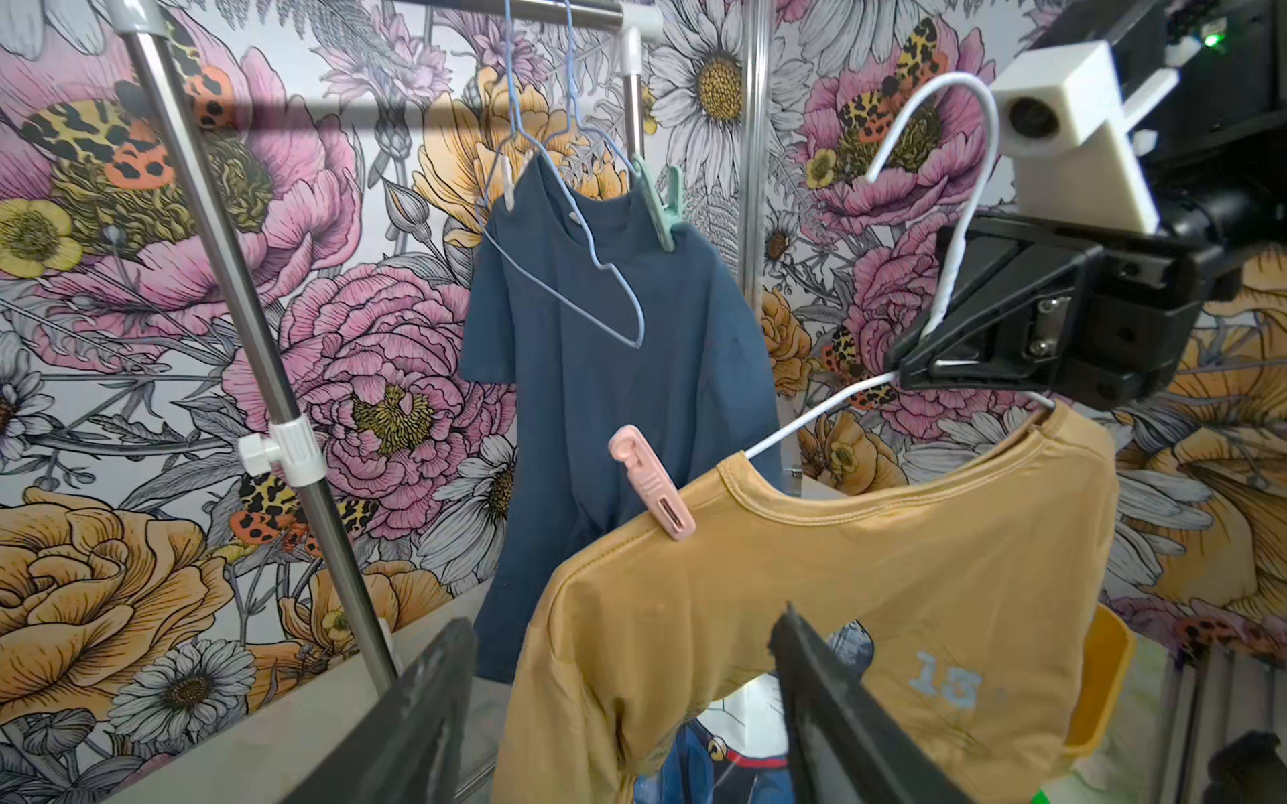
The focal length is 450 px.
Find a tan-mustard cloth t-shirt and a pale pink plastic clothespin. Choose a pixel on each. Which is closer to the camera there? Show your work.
Tan-mustard cloth t-shirt: pixel (962, 565), depth ≈ 25.8 cm
Pale pink plastic clothespin: pixel (627, 447), depth ≈ 19.7 cm
Comparison: 19.7 < 25.8
Closer: pale pink plastic clothespin
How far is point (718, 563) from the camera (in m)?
0.224
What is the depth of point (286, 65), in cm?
46.1
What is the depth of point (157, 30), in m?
0.257
